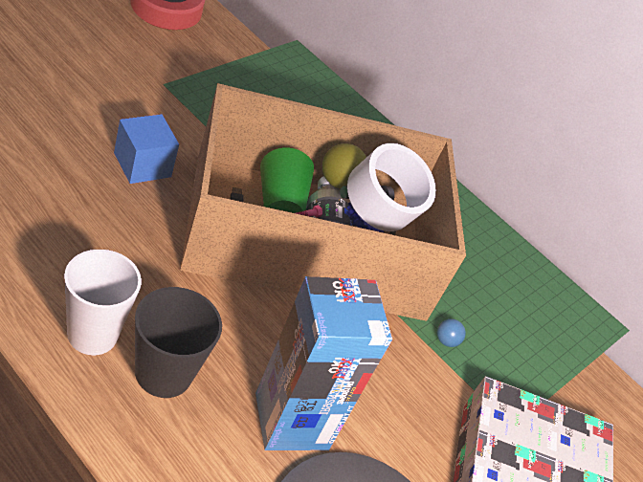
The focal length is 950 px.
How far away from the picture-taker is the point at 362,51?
5.802 ft

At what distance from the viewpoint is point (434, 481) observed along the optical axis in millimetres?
988

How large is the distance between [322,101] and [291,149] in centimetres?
22.4

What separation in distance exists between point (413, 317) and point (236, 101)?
336mm

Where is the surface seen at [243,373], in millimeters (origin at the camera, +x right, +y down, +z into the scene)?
(-83, 142, 1009)

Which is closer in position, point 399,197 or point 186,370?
point 186,370

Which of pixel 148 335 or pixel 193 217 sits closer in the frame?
pixel 148 335

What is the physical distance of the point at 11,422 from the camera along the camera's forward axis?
75.79 inches

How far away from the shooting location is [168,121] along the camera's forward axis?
124.7cm

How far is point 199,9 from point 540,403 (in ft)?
2.48

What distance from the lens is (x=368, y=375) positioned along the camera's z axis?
88.0 centimetres

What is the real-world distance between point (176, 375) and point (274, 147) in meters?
0.38

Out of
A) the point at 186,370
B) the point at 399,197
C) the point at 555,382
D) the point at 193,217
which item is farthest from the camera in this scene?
the point at 399,197

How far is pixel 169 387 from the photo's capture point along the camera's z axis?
3.089 ft

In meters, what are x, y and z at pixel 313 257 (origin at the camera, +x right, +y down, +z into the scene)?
(-0.009, 0.019, 1.061)

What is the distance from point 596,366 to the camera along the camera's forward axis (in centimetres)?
116.9

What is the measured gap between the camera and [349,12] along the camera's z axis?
1.76 metres
